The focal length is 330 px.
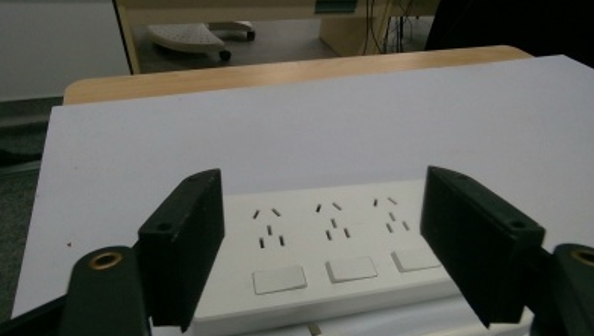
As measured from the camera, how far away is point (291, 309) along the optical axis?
0.592 feet

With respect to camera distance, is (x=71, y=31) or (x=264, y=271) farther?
(x=71, y=31)

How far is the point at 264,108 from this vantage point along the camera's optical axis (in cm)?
36.5

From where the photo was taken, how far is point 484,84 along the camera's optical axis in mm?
477

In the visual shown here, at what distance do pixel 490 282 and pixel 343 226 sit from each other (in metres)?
0.150

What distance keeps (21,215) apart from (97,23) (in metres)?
0.712

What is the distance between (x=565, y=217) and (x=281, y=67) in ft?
1.230

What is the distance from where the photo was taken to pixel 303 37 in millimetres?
2042

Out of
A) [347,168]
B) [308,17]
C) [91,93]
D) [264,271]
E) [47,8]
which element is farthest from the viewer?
[308,17]

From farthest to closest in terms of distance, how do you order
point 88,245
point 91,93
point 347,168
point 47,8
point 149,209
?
point 47,8
point 91,93
point 347,168
point 149,209
point 88,245

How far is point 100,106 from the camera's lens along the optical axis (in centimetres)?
33.3

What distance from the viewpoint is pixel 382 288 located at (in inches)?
7.56

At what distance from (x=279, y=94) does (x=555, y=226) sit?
11.68 inches

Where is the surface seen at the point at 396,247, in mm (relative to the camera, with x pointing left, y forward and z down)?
(-64, 215, 52)

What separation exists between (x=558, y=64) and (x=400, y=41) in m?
1.325

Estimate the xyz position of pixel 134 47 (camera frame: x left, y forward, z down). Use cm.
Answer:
(64.3, 128.0, -47.5)

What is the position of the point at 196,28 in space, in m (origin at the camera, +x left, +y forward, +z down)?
(0.544, 1.762, -0.756)

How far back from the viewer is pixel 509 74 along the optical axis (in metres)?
0.512

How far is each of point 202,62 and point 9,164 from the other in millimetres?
951

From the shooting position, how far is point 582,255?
0.065 m

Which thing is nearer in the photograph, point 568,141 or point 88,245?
point 88,245

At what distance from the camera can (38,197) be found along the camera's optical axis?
0.240 m

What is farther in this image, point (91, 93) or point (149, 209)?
point (91, 93)
